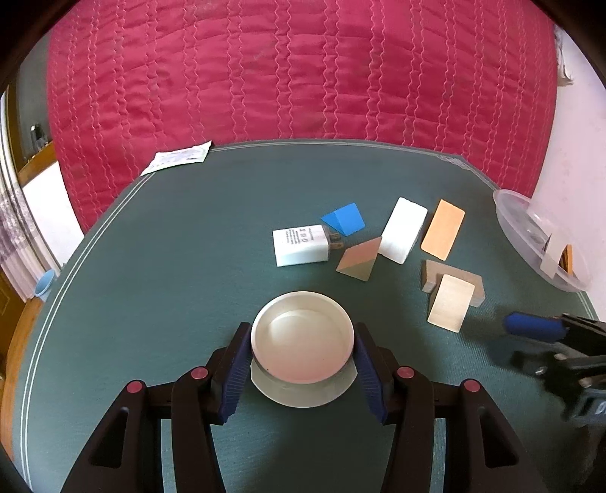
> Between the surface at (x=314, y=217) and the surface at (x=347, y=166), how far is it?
About 16.6 centimeters apart.
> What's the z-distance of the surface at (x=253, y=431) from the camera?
Somewhere near 10.5 centimeters.
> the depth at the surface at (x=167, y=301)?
It's 16.5 centimeters away.
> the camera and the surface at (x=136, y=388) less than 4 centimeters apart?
no
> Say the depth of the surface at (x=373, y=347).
About 9.5 centimeters from the camera.
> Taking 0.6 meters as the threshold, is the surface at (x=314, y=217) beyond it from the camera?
no
